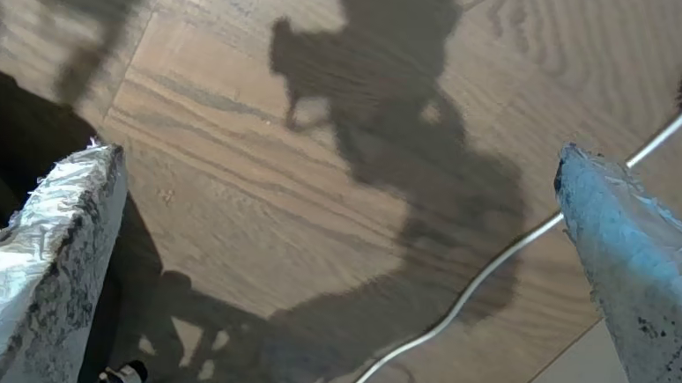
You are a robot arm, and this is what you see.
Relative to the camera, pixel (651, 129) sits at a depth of 23.2 inches.
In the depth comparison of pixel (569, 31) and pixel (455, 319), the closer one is pixel (569, 31).
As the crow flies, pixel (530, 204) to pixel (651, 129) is 5.3 inches.
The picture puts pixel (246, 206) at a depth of 23.6 inches.
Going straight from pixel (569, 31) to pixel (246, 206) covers 14.0 inches.
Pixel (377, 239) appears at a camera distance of 24.8 inches.
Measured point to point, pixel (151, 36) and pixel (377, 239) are 12.3 inches apart.
